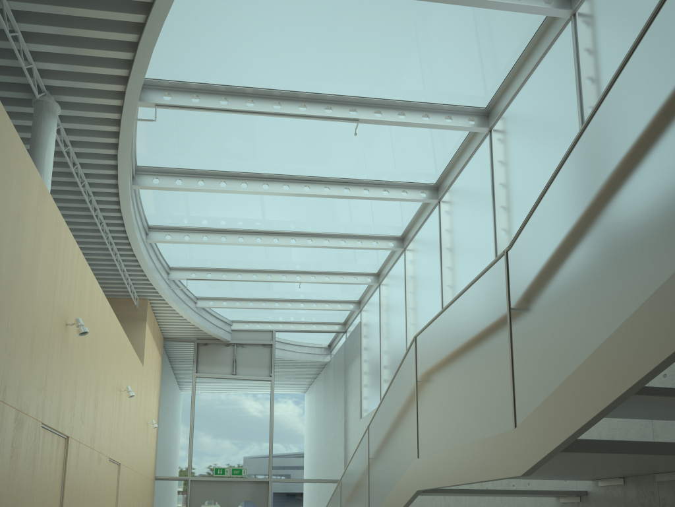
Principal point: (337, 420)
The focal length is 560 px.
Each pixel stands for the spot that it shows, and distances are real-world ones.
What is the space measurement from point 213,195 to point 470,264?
402cm

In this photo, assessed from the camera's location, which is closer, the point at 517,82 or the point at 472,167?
the point at 517,82

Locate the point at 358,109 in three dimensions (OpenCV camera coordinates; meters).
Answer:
(0.25, -3.68, 6.62)

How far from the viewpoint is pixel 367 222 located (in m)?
9.59

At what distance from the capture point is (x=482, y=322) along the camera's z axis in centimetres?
335

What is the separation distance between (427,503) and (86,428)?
4.87m

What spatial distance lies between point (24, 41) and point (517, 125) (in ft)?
16.2

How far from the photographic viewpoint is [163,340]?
1421cm

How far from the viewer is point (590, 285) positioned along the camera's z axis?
92.6 inches

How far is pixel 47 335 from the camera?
205 inches

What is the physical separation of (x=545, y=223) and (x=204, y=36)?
4.64 m

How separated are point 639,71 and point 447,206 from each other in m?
6.44

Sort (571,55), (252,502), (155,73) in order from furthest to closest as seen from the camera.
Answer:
1. (252,502)
2. (155,73)
3. (571,55)

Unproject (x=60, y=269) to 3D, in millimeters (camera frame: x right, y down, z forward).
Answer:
(-2740, -1501, 5548)

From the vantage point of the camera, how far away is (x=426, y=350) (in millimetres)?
4291

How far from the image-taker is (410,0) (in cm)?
528

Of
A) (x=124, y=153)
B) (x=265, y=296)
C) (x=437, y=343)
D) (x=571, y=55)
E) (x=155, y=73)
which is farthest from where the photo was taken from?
(x=265, y=296)

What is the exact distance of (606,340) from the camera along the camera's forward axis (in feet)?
7.27

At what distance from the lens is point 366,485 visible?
19.5 ft

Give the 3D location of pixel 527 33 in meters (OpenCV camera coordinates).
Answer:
(1.95, -3.98, 5.75)

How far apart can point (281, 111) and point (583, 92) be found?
3.21 meters

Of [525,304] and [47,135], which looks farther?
[47,135]

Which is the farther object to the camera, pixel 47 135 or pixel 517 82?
pixel 517 82
